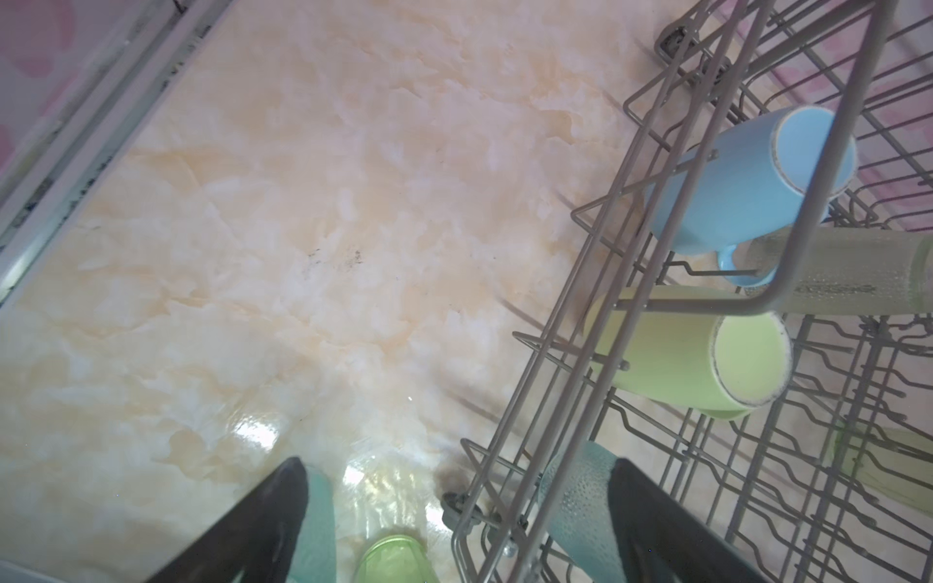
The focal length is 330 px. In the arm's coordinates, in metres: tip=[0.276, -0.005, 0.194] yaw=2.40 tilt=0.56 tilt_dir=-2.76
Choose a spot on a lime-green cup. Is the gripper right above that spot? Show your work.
Lime-green cup: pixel (711, 363)
Going straight down, the gripper lands at: (392, 363)
Offset right in the picture ≈ 0.160 m
Offset up in the picture ≈ 0.016 m
Picture right, in the arm's axes = (cos(yaw), sin(yaw)) = (cos(2.40), sin(2.40)) = (-0.737, 0.675)
Picture up, in the arm's axes = (-sin(yaw), cos(yaw)) = (-0.675, -0.737)
Move = offset right * picture right + offset up * picture up = 0.160 * (-0.737, 0.675) + 0.016 * (-0.675, -0.737) = (-0.129, 0.096) m
Goal = tip + move = (0.276, -0.005) + (-0.129, 0.096) = (0.147, 0.091) m
Distance to move = sqrt((-0.129)^2 + 0.096^2) = 0.161 m
Lined up (within 0.02 m)? 0.161 >= 0.02, so no
